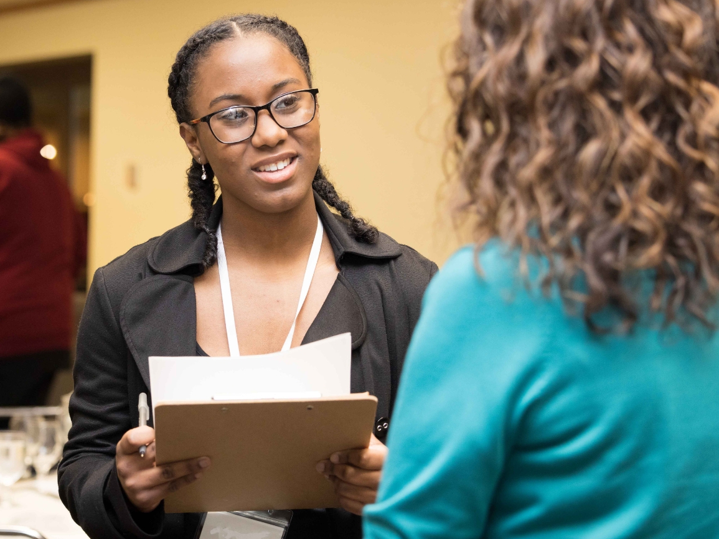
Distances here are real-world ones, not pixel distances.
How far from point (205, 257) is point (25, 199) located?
264 centimetres

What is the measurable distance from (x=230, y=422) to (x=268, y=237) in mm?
446

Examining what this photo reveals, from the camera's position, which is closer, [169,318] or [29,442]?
[169,318]

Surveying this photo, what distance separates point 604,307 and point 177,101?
1.00 metres

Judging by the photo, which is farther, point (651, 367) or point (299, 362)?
point (299, 362)

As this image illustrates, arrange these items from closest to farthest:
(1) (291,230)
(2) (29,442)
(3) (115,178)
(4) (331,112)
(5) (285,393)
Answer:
1. (5) (285,393)
2. (1) (291,230)
3. (2) (29,442)
4. (4) (331,112)
5. (3) (115,178)

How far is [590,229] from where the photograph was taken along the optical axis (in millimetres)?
850

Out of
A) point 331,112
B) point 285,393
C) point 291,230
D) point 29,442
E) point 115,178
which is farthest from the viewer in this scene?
point 115,178

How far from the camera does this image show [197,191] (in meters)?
1.68

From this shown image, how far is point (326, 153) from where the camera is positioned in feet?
16.0

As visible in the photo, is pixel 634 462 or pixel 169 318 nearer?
pixel 634 462

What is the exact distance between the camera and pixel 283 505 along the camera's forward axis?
1.41m

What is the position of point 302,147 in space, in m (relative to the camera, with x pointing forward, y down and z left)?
(1.56, -0.18, 0.08)

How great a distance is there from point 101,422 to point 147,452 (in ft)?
0.73

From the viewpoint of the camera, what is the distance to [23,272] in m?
4.03

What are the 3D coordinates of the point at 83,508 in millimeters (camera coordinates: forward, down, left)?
(1470, 330, 382)

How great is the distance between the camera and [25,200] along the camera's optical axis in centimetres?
400

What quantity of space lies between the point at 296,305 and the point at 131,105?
4.54 metres

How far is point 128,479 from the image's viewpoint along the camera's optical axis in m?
1.38

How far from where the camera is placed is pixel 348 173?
4815mm

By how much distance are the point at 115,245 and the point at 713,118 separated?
5367mm

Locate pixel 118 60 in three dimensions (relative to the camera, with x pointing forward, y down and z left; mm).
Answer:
(5919, -1180, 1362)

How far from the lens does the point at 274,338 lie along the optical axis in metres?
1.55
